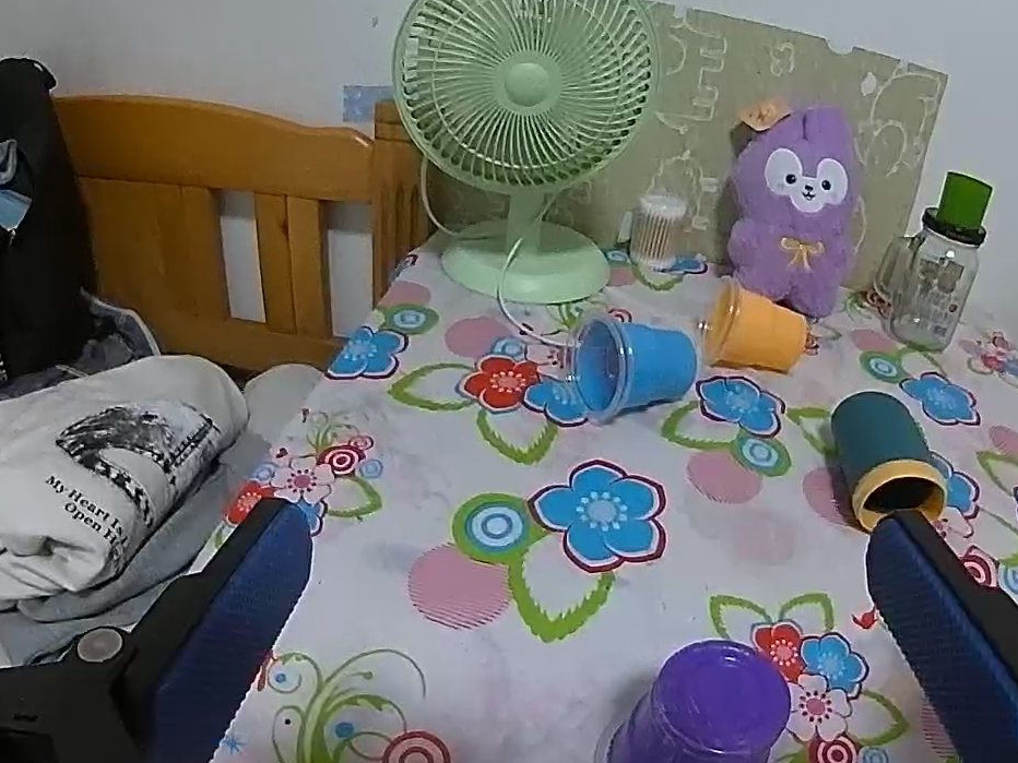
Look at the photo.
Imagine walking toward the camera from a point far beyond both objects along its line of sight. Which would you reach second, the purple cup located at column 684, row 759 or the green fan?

the purple cup

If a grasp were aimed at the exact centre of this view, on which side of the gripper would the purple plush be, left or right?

right

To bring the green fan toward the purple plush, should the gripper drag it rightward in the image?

yes

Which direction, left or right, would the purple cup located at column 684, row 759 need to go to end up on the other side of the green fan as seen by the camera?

left

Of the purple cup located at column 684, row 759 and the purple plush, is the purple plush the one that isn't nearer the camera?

yes

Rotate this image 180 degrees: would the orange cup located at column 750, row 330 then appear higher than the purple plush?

yes

